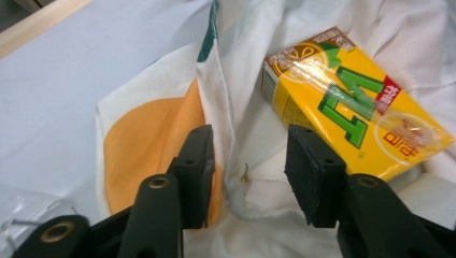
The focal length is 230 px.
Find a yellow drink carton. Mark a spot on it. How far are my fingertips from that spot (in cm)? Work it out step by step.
Where the fingertips would meet: pixel (248, 144), depth ≈ 11.4 cm
Yellow drink carton: pixel (331, 94), depth ≈ 14.9 cm
Forward = object depth − fingertip depth = 14.9 − 11.4 = 3.5 cm
Right of the fingertips ≈ 5.7 cm
Down from the fingertips ≈ -3.0 cm
Distance = √(forward² + right² + down²) = √(3.5² + 5.7² + (-3.0)²) = 7.3 cm
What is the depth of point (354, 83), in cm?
15.1
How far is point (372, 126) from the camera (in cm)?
13.8
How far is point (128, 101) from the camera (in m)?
0.16
